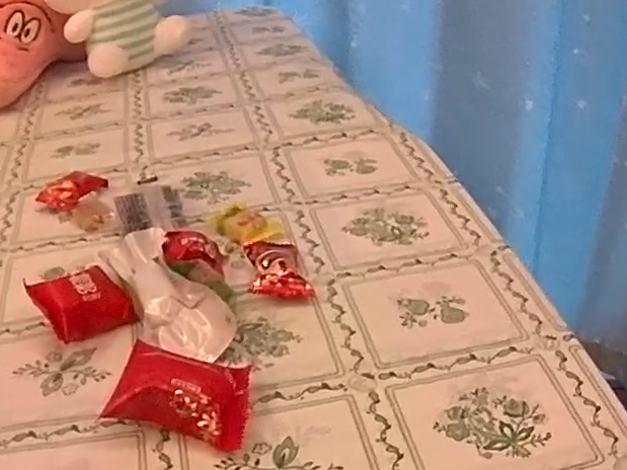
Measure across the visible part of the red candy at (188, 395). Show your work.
Physical span ≈ 6.2 cm
Edges: (120, 376), (247, 412)
Span in pixels = √((247 − 120)² + (412 − 376)²) = 132 px
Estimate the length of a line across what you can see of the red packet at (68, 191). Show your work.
Physical span ≈ 4.8 cm
Edges: (43, 205), (100, 176)
Span in pixels = √((100 − 43)² + (205 − 176)²) = 64 px
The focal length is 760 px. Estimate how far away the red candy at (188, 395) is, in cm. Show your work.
Distance = focal length × physical span / span in pixels = 760 × 6.2 / 132 = 35.7 cm
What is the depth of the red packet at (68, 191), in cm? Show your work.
Distance = focal length × physical span / span in pixels = 760 × 4.8 / 64 = 57.0 cm
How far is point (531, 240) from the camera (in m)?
1.116
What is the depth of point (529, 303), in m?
0.407
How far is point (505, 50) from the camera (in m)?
0.925
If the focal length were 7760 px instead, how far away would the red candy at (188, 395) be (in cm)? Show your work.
Distance = focal length × physical span / span in pixels = 7760 × 6.2 / 132 = 364.5 cm
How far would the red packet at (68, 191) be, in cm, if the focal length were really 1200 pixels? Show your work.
Distance = focal length × physical span / span in pixels = 1200 × 4.8 / 64 = 90.0 cm
